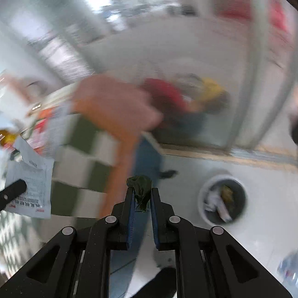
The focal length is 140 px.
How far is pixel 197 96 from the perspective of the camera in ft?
1.55

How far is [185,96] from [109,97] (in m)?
0.29

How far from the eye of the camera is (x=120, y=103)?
358 millimetres

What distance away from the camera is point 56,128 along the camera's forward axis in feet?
0.86

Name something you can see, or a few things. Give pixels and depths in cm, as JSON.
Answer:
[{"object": "checkered table", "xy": [88, 138], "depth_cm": 29.6}, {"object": "bin", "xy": [223, 198], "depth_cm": 64.1}, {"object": "dark green scrap", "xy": [140, 188], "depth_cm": 12.5}]

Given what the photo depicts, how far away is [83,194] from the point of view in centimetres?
28.5

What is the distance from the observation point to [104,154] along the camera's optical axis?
0.34 meters

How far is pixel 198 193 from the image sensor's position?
0.84m

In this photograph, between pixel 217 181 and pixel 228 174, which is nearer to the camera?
pixel 217 181

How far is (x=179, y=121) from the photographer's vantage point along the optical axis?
681mm

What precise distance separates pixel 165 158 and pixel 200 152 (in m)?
0.25

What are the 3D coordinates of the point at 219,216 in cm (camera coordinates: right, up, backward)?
(36.0, -32.9, -58.1)

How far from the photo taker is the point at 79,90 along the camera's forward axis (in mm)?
292

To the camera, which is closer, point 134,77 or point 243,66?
point 243,66

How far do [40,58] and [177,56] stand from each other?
1.698 ft

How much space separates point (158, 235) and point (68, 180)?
0.26 meters

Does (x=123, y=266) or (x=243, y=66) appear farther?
(x=123, y=266)

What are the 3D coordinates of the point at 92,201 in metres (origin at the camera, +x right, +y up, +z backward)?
(-0.138, -0.127, -0.309)
